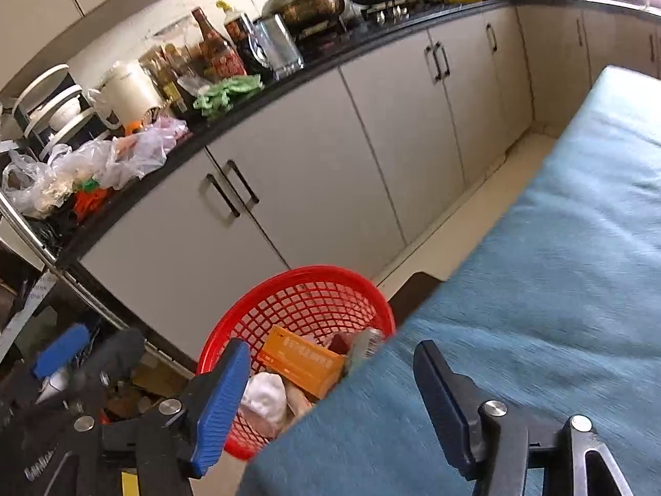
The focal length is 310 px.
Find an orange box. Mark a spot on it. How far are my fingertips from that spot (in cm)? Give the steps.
Where the fingertips would meet: pixel (332, 346), depth ≈ 12.9 cm
Orange box: pixel (312, 367), depth ≈ 31.1 cm
Forward = object depth - fingertip depth = 31.1 - 12.9 = 18.2 cm
Right of the fingertips ≈ -2.0 cm
Down from the fingertips ≈ 7.4 cm
Total distance = sqrt(forward^2 + right^2 + down^2) = sqrt(18.2^2 + (-2.0)^2 + 7.4^2) = 19.7 cm
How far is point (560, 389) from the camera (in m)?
0.11
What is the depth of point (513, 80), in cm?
112.2
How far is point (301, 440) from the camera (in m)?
0.14
